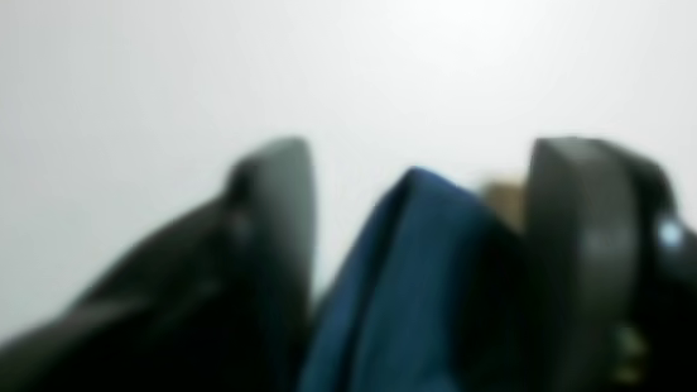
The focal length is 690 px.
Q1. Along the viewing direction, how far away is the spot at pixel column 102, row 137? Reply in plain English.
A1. The spot at pixel column 102, row 137 is at a depth of 13 cm.

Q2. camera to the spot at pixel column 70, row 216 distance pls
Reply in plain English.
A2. The spot at pixel column 70, row 216 appears at a camera distance of 13 cm.

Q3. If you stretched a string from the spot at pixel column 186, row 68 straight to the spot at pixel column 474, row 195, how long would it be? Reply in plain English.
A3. The spot at pixel column 474, row 195 lies at a distance from the spot at pixel column 186, row 68 of about 6 cm.

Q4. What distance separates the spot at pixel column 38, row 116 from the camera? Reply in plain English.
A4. The camera's distance to the spot at pixel column 38, row 116 comes out to 13 cm.

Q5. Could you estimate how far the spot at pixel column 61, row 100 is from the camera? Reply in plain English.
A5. The spot at pixel column 61, row 100 lies at roughly 13 cm from the camera.

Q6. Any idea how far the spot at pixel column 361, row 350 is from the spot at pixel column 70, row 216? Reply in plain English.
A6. As the crow flies, the spot at pixel column 361, row 350 to the spot at pixel column 70, row 216 is 6 cm.

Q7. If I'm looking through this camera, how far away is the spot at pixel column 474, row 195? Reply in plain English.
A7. Along the camera's viewing axis, the spot at pixel column 474, row 195 is 13 cm out.

